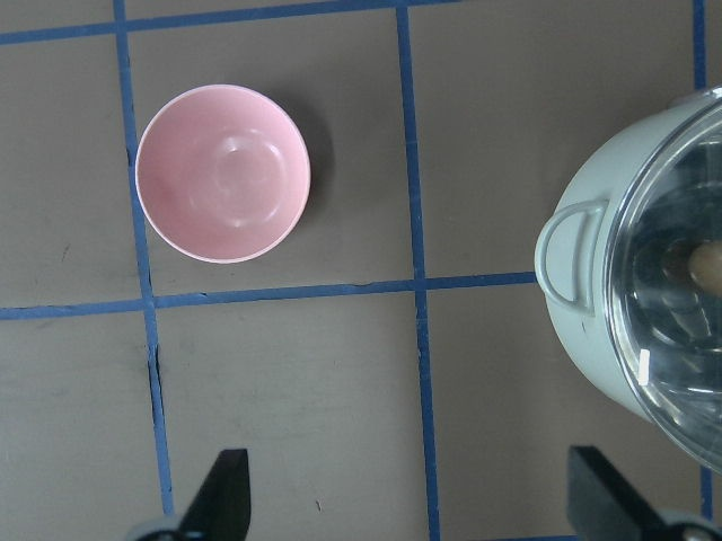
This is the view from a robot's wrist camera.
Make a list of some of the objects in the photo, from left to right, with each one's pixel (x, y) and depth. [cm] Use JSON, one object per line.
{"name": "pink bowl", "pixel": [222, 174], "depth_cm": 44.3}
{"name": "white pot", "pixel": [580, 260], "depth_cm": 33.7}

